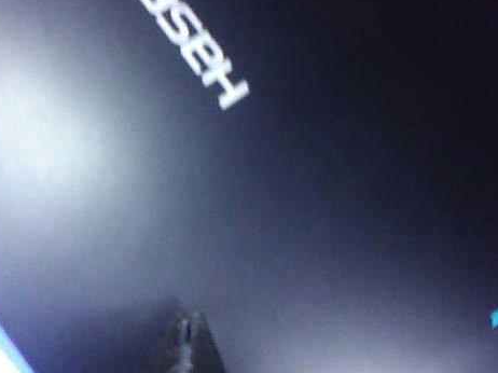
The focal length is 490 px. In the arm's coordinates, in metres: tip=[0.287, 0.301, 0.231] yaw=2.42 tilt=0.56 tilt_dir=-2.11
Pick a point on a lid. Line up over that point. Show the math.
Lid: pixel (237, 143)
Spot straight below the gripper: (203, 291)
Gap right in the picture ≈ 0.005 m
Gap up in the picture ≈ 0.034 m
Picture right, in the arm's axes = (cos(yaw), sin(yaw)) = (cos(2.42), sin(2.42)) = (-0.751, 0.661)
Picture up, in the arm's axes = (-sin(yaw), cos(yaw)) = (-0.661, -0.751)
Move = gap right × picture right + gap up × picture up = 0.005 × (-0.751, 0.661) + 0.034 × (-0.661, -0.751) = (-0.026, -0.022) m
New position = tip + move = (0.287, 0.301) + (-0.026, -0.022) = (0.261, 0.279) m
Distance to move = √((-0.026)² + (-0.022)²) = 0.034 m
Lined up to begin with (within 0.02 m)? 0.034 ≥ 0.02, so no
